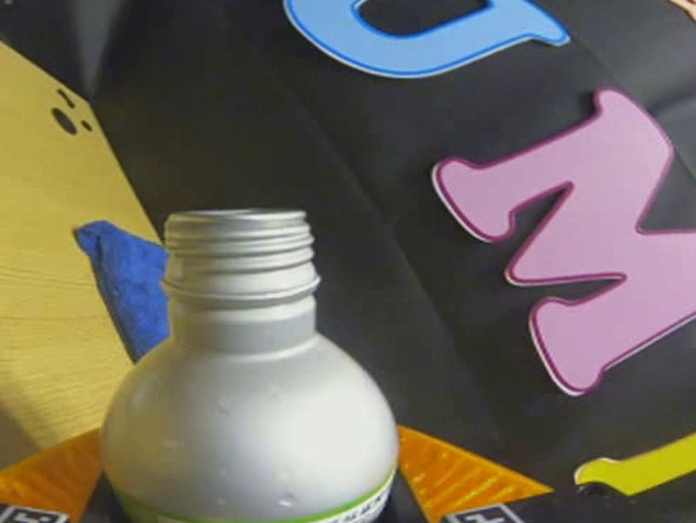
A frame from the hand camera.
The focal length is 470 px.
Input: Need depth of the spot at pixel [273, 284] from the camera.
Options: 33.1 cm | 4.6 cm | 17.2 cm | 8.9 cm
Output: 8.9 cm
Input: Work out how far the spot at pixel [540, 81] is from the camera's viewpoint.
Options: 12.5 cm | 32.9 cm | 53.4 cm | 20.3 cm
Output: 53.4 cm
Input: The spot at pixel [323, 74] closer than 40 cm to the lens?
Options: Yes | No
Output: No
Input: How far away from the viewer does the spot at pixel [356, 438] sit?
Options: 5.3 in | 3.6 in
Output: 3.6 in
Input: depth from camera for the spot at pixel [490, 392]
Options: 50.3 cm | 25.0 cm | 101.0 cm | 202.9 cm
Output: 50.3 cm
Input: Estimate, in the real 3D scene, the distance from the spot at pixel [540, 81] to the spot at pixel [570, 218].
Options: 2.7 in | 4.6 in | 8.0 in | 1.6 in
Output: 8.0 in
